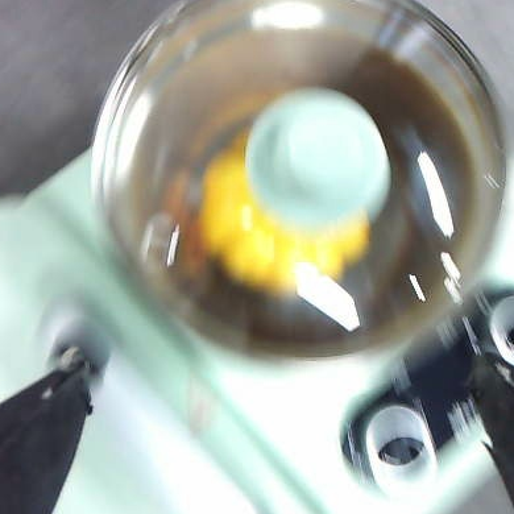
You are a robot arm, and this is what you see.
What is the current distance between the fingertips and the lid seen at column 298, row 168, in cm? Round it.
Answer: 8 cm.
